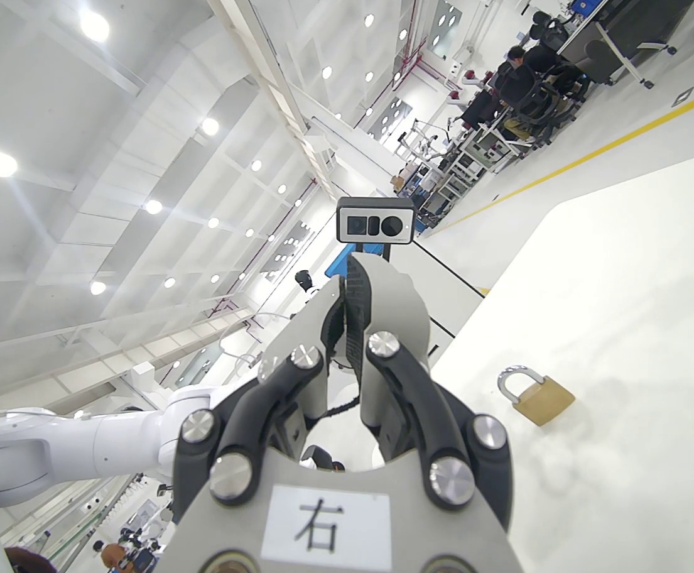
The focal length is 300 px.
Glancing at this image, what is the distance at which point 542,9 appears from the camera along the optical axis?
3.054 meters

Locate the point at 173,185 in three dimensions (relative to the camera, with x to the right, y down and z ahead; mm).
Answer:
(-2221, -1309, 3632)

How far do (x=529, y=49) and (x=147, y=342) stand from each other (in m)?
7.333

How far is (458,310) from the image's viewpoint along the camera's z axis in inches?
87.45

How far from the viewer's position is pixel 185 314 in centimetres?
566.2

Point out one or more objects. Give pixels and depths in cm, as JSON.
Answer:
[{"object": "brass padlock", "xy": [537, 396], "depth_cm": 28.5}]

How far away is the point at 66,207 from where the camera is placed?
9.007 feet

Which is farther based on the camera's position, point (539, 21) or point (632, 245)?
point (539, 21)

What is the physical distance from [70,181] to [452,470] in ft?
12.854

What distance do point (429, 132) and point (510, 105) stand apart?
2050mm

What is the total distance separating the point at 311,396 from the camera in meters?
0.086

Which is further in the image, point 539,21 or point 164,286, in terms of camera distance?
point 164,286

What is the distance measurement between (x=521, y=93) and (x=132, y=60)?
171.64 inches

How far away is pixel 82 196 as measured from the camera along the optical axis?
2.722m

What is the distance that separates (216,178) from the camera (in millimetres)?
4182

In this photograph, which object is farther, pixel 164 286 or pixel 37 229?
pixel 164 286

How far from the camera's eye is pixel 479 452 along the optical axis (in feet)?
0.224

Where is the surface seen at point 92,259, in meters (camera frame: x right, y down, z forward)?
(-2.975, -0.316, 3.223)
